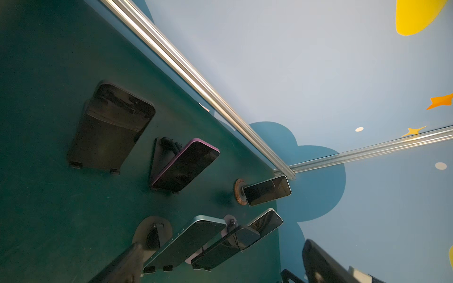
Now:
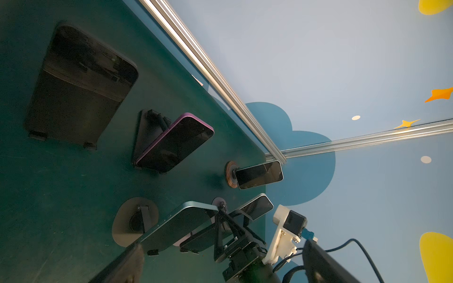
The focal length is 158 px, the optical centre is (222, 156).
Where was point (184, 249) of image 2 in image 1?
[196, 265]
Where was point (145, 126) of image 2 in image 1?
[160, 151]
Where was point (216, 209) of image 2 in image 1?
[224, 222]
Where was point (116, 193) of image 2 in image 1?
[135, 212]
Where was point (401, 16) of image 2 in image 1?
[381, 39]
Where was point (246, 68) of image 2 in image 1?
[247, 93]
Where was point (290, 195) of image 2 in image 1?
[302, 210]
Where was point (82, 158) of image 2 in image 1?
[108, 182]
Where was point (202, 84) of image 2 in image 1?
[208, 110]
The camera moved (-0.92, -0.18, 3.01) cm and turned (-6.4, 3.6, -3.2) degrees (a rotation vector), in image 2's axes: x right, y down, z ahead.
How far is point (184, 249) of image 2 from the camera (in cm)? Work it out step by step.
Match in image 1: (196, 265)
Lens distortion: small, but non-square pixels can throw off triangulation
Depth ≈ 32.9 cm
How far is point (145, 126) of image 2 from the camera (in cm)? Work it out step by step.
Match in image 1: (160, 151)
Lens distortion: small
Without the rotation = (160, 151) rotated by (6.4, -3.6, 3.2) degrees = (148, 129)
Disparity in x = 148 - 145 = 3 px, too small to triangulate
Depth ≈ 32.6 cm
